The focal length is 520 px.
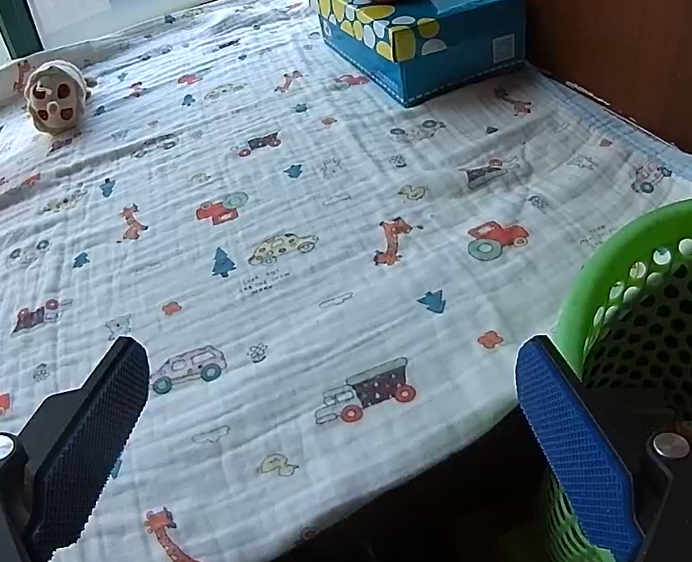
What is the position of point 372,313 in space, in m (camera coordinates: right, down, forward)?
(0.016, 0.020, 0.318)

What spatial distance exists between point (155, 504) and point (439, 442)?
6.06 inches

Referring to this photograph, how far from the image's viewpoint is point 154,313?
347 millimetres

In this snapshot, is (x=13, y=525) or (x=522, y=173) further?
(x=522, y=173)

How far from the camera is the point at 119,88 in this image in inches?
24.18

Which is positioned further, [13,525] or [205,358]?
[205,358]

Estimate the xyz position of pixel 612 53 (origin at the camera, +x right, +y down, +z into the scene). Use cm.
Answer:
(25.0, -20.0, 39.5)

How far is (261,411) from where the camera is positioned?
282 mm

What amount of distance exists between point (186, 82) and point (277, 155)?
242 mm

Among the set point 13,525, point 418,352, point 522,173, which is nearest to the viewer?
point 13,525

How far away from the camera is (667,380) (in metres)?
0.372

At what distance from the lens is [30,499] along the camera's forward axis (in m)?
0.065

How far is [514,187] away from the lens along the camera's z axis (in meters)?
0.379

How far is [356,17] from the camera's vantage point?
1.522 ft

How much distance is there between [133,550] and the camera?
229 millimetres

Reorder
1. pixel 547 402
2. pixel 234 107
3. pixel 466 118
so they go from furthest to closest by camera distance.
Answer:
pixel 234 107, pixel 466 118, pixel 547 402

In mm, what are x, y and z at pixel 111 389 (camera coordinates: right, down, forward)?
(-47, 23, 95)

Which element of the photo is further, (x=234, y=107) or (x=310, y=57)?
(x=310, y=57)

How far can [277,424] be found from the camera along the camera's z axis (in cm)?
27.7

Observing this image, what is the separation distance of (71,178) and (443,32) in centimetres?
40.5

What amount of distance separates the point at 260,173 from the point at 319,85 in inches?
6.24

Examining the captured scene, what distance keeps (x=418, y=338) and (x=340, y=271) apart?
0.079m

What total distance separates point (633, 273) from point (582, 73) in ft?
0.874
